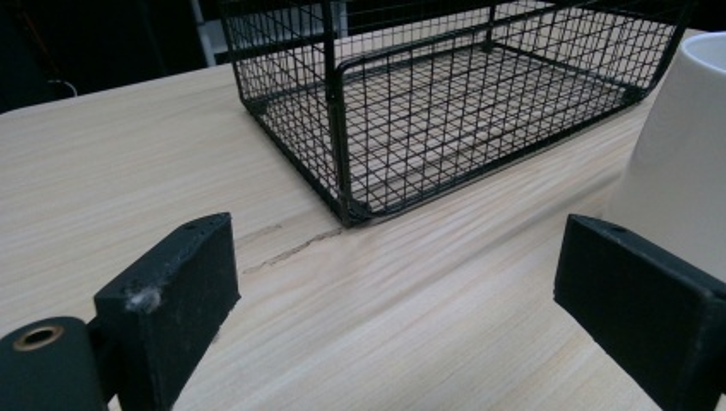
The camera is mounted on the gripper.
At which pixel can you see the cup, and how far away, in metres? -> column 680, row 154, 0.148 meters
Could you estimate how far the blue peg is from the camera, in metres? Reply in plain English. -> I can't find the blue peg in this picture.
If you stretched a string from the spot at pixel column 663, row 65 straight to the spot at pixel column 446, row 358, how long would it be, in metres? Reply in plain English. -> The distance is about 0.337 meters.
